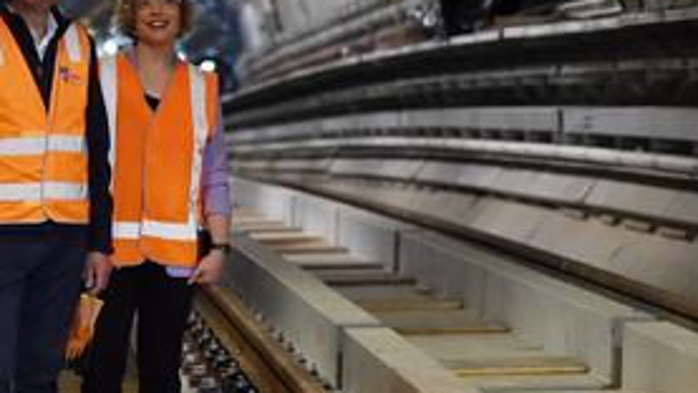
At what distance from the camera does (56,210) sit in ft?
23.5

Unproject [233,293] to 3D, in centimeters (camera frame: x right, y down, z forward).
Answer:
(-72, 60, 1402)

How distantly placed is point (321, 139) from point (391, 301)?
18543mm

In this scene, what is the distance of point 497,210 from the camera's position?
18998mm

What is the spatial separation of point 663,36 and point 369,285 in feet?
7.87

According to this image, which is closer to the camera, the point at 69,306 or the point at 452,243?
the point at 69,306

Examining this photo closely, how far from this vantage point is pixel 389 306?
12.8m

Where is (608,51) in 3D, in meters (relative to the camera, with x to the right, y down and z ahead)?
(1.81, -1.01, 15.98)

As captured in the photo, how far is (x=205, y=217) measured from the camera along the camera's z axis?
7.89 meters

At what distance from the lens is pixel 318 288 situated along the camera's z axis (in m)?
11.4

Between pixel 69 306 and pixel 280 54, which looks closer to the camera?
pixel 69 306

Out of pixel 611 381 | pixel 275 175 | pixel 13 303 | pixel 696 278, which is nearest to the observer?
pixel 13 303

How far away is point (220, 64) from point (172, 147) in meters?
35.4

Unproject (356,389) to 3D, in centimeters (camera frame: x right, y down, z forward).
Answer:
(3, 77, 915)

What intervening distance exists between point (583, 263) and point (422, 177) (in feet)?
29.0

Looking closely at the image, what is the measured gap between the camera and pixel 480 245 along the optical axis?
56.1 feet

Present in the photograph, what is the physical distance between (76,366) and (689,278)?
6.04 meters

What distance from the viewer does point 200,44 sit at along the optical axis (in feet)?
191

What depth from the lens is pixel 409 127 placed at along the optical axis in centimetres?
2489

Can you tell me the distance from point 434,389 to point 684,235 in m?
6.52

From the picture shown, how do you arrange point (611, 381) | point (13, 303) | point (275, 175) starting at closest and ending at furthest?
1. point (13, 303)
2. point (611, 381)
3. point (275, 175)

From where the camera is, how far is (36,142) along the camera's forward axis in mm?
7160
